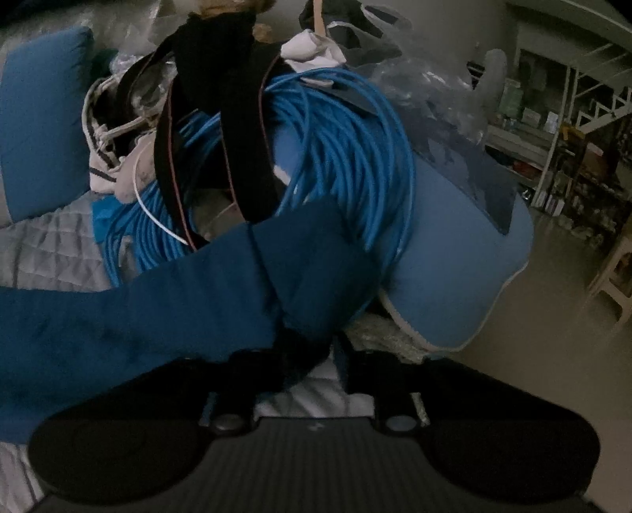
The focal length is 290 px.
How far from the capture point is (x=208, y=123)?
30.2 centimetres

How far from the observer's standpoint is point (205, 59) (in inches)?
12.62

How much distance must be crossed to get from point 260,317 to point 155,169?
9.06 inches

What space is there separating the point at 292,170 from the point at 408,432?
245 millimetres

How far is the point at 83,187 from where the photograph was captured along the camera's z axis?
36.9 centimetres

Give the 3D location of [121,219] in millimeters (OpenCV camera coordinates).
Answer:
(-252, -60, 325)

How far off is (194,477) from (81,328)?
223 millimetres

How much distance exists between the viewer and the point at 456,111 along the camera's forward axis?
458 millimetres

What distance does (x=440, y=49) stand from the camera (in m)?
0.472

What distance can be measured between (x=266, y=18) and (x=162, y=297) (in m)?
0.898

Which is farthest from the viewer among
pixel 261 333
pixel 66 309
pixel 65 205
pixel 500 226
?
pixel 65 205

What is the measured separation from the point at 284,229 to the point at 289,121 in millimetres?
150

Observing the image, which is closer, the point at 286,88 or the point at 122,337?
the point at 122,337

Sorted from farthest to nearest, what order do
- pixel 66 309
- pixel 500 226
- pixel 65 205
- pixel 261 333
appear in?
pixel 65 205 → pixel 500 226 → pixel 66 309 → pixel 261 333

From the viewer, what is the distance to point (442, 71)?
43.8 cm

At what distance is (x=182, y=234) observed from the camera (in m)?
0.273

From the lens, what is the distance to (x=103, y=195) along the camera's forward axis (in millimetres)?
368

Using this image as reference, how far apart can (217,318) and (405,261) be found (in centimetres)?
14.2

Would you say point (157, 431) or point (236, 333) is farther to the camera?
point (236, 333)

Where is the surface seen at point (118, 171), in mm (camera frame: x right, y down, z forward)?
(-281, -137, 342)

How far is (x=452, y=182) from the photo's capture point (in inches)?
10.49

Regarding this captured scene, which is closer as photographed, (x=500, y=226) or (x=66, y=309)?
(x=66, y=309)

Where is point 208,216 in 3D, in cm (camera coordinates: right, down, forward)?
(-13.0, -6.1, 34.8)
